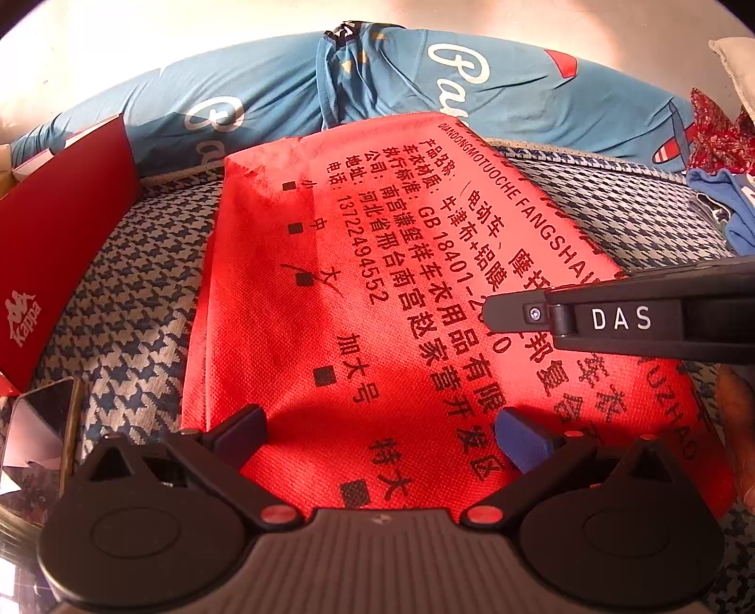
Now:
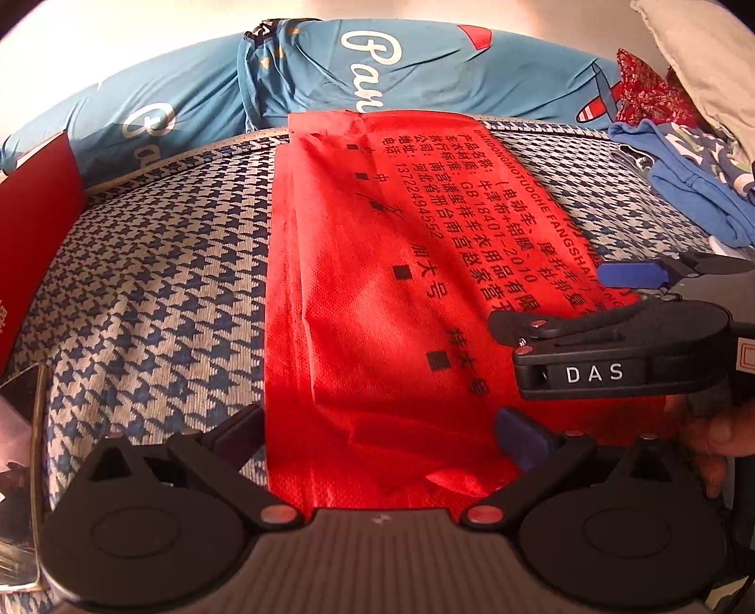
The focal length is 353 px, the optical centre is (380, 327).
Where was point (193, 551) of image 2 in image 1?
on the gripper
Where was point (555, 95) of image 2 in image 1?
[635, 132]
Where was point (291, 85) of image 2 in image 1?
[374, 93]
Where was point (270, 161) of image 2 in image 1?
hidden
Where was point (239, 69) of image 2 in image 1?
[318, 70]
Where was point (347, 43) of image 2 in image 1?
[434, 56]
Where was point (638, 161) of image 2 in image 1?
[715, 212]
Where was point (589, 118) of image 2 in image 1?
[663, 160]
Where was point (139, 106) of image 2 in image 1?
[204, 97]
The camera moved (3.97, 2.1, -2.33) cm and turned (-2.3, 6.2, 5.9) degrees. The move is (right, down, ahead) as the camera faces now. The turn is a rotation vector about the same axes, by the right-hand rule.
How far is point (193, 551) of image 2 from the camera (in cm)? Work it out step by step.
Same point in image 1: it moves with the camera, so can't triangulate
Depth: about 4.4 cm
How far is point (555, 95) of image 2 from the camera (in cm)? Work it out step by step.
Same point in image 1: (635, 132)
Lens distortion: too large to triangulate
Depth: about 45.3 cm
